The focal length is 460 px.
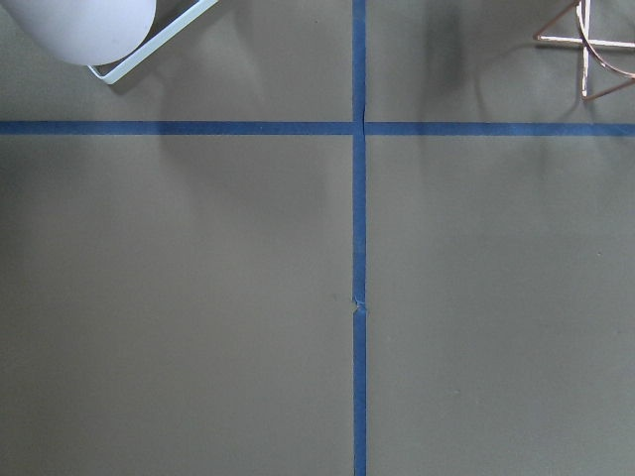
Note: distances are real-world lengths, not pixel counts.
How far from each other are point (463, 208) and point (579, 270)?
105 millimetres

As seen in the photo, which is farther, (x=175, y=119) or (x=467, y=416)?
(x=467, y=416)

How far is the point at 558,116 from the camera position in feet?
1.163

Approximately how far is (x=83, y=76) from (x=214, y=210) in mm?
135

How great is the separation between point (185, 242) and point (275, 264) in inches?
2.71

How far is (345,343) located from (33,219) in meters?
0.249

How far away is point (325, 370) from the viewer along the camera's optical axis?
35.4 cm

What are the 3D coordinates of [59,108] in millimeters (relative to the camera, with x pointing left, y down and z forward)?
(188, -96, 334)

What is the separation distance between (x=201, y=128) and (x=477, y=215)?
0.218 meters

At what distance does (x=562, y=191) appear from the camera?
357 mm

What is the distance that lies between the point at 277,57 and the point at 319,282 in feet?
0.560

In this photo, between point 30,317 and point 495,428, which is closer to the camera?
point 30,317

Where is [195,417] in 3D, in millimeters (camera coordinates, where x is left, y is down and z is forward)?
(92, 134, 349)

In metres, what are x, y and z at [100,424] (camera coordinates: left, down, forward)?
(0.163, 0.139, 0.346)

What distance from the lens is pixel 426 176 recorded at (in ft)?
1.152

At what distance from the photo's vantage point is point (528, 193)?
0.356 metres

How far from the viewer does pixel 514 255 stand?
0.358 metres

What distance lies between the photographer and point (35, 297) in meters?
0.339

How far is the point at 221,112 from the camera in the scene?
0.341 m

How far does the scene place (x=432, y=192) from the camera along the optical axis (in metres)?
0.352
